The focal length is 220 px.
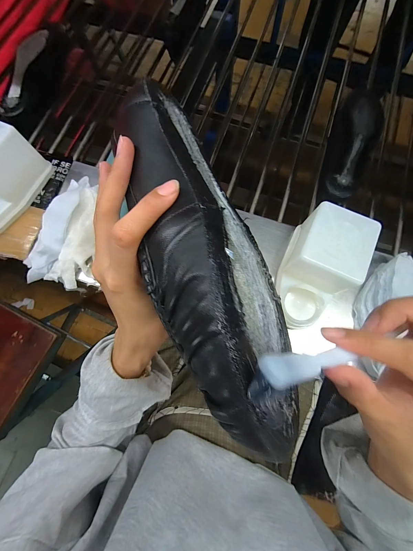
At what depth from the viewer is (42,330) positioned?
24.08 inches

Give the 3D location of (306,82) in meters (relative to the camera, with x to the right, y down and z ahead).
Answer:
(0.389, -0.754, 0.871)

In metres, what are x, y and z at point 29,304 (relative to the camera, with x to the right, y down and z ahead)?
(-0.940, 0.152, 1.183)

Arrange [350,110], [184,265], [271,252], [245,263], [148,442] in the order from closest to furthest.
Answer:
1. [184,265]
2. [245,263]
3. [148,442]
4. [271,252]
5. [350,110]

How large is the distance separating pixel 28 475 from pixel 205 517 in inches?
7.43

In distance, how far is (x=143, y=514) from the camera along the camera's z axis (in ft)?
0.61

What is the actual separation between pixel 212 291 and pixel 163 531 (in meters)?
0.22

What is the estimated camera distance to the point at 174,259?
125 millimetres

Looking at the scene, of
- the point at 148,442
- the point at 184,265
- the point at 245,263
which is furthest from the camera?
the point at 148,442

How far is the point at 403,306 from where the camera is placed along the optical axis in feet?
0.46

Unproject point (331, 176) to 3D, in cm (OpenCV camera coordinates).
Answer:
(26.5, -20.9, 47.3)

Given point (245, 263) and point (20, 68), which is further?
point (20, 68)

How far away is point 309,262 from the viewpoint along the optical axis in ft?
1.09

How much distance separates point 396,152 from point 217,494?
1.13m

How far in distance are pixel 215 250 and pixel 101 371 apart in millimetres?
174

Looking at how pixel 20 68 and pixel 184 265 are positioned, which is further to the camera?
pixel 20 68

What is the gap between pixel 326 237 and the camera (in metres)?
0.34

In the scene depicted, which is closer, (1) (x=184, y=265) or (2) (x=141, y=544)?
(1) (x=184, y=265)

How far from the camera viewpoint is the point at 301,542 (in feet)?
0.68

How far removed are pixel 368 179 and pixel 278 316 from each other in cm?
99.2

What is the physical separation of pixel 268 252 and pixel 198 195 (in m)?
0.31

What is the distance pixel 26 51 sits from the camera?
513 mm

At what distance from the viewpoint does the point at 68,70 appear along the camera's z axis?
0.60 metres
